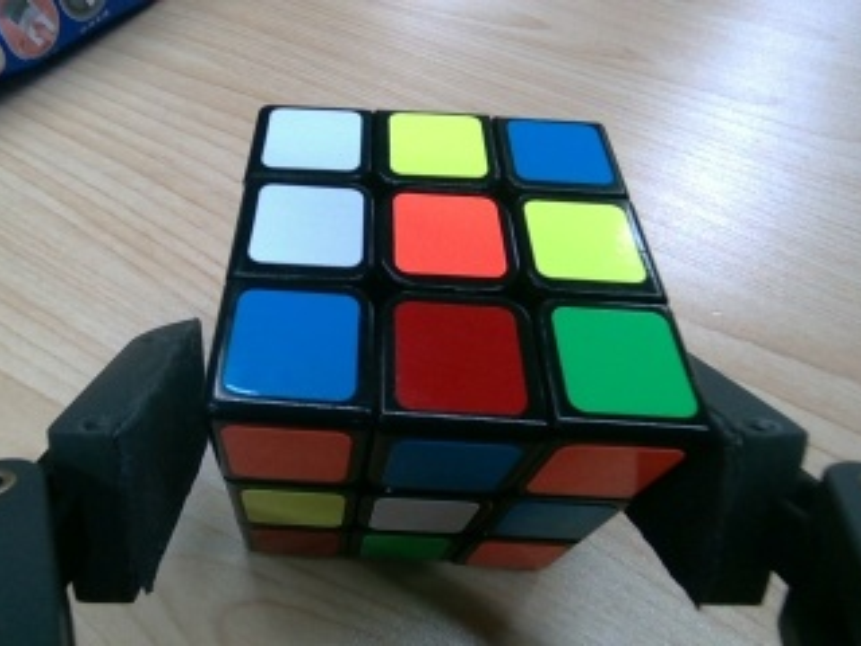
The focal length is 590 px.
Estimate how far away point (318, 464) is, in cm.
6.5
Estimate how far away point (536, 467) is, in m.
0.06
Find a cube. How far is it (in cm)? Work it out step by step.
Position in the image: (450, 324)
Endpoints: (218, 327), (683, 350)
Apparent span = √((683 - 218)² + (350 - 327)²) = 466 px
Physical span ≈ 5.2 cm
Depth = focal length · physical span / apparent span = 590 · 5.2 / 466 = 6.6 cm
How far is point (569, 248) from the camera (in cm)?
7.2
